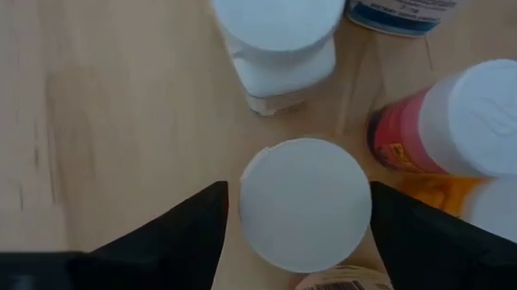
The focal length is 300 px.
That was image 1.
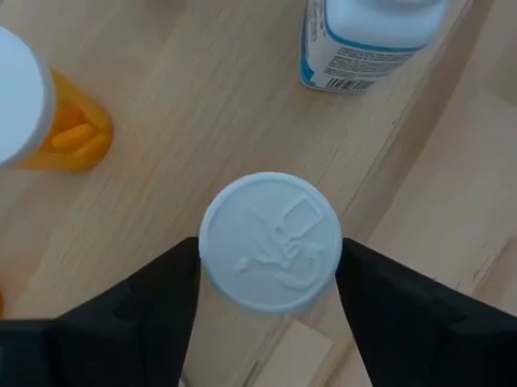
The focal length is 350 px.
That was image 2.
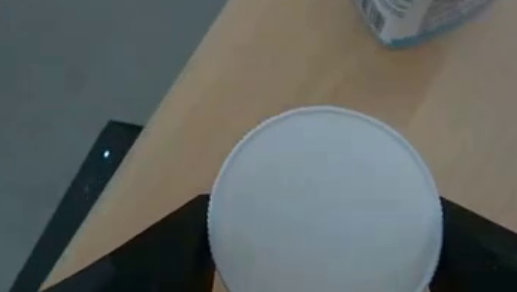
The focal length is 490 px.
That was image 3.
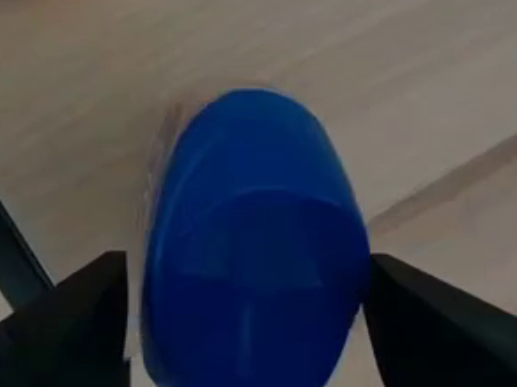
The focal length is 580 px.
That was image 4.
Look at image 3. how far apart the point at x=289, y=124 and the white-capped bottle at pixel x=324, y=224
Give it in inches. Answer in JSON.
{"result_in": 0.8}

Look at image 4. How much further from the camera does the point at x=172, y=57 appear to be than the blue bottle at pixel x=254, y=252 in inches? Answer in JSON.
{"result_in": 3.1}

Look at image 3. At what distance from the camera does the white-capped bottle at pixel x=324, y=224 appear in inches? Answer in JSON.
{"result_in": 3.5}

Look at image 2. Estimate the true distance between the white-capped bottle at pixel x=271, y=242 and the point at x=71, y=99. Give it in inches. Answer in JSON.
{"result_in": 3.9}

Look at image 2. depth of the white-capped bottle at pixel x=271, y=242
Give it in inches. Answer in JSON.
{"result_in": 3.5}

